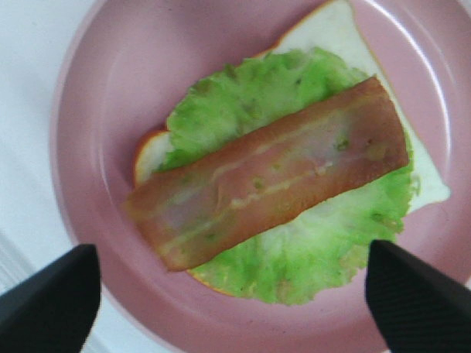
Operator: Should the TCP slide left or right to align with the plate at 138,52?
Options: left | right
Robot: left
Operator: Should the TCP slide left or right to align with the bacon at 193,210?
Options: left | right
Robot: left
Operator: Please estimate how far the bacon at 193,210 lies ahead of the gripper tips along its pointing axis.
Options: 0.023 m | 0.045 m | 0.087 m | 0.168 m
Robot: 0.045 m
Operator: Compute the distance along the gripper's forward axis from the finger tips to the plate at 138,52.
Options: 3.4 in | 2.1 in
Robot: 3.4 in
